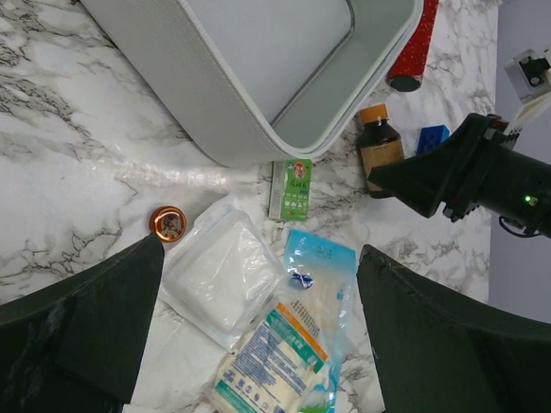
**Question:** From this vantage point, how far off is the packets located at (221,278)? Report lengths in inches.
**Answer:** 10.7in

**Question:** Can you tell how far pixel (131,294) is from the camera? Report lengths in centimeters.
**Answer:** 11.8cm

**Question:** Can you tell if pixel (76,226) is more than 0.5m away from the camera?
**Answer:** no

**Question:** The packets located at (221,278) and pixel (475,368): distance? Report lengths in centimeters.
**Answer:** 22.4cm

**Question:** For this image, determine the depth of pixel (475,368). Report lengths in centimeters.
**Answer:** 6.1cm

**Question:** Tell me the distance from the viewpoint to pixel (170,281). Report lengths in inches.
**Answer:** 10.1in

